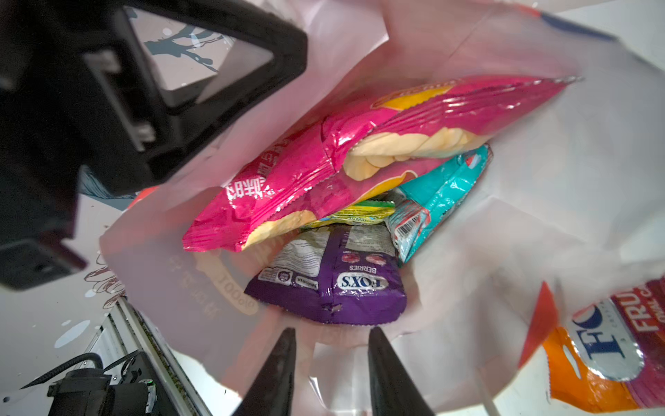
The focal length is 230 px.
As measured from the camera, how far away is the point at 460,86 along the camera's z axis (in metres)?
0.116

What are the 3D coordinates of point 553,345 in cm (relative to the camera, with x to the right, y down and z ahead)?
(19.0, 11.2, 19.9)

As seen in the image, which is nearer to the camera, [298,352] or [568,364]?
[298,352]

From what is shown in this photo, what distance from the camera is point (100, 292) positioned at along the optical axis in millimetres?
570

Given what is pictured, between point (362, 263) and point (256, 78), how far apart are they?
0.146 metres

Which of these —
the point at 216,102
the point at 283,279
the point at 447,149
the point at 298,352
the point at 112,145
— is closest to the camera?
the point at 112,145

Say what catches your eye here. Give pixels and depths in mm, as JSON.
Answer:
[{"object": "pink chip bag", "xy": [306, 169], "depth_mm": 131}, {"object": "purple pack", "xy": [334, 288], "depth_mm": 173}]

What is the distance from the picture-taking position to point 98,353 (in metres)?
0.535

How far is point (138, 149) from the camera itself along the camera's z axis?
76mm

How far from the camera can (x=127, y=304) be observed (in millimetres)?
577

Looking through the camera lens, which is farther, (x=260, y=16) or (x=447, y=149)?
(x=447, y=149)

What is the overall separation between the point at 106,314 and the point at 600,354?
34.86 inches

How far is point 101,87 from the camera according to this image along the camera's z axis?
6.0cm

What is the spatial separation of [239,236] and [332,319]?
8.5 centimetres

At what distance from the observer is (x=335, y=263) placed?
189mm

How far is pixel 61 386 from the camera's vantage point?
302mm

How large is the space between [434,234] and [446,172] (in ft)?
0.186

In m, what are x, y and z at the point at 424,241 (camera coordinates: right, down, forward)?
(0.085, 0.032, 0.213)
